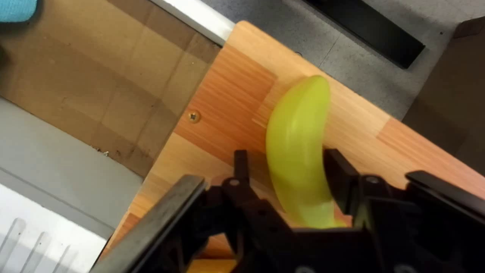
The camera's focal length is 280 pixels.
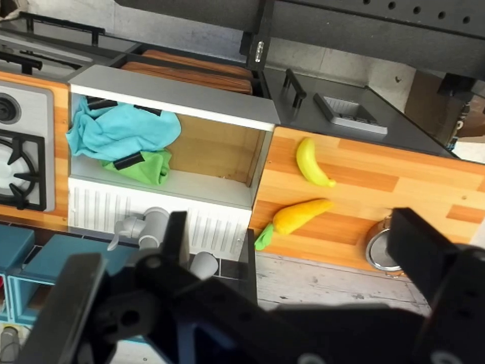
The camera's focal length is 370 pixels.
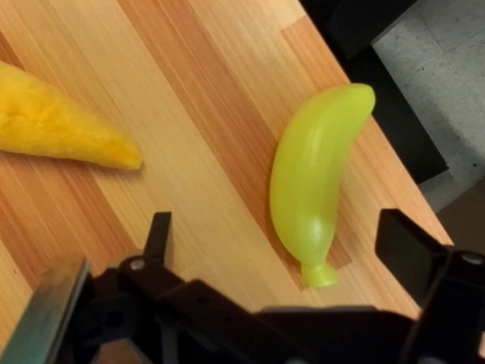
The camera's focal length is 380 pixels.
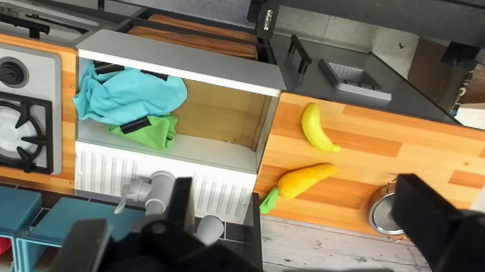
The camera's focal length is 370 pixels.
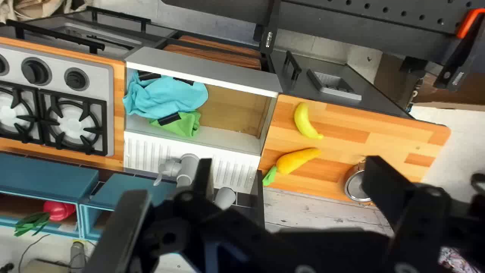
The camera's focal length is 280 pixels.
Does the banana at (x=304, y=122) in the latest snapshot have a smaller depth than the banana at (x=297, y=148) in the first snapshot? no
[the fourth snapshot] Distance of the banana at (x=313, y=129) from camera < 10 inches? no
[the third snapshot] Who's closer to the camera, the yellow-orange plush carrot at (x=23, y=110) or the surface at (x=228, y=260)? the yellow-orange plush carrot at (x=23, y=110)
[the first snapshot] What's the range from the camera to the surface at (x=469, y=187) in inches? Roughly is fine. 8 inches
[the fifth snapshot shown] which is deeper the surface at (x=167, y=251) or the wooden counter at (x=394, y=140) the wooden counter at (x=394, y=140)
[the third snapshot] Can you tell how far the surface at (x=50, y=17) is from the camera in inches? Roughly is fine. 8 inches
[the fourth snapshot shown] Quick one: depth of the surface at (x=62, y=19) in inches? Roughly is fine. 32 inches
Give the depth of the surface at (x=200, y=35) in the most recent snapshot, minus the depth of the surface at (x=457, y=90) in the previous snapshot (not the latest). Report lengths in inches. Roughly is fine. 12 inches
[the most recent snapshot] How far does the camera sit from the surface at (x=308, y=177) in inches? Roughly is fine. 28 inches
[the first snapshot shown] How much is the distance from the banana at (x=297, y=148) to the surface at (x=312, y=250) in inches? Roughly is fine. 3 inches
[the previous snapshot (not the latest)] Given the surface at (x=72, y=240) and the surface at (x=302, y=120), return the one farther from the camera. the surface at (x=302, y=120)
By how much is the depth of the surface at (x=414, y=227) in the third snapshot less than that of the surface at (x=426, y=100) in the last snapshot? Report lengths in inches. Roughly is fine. 27 inches
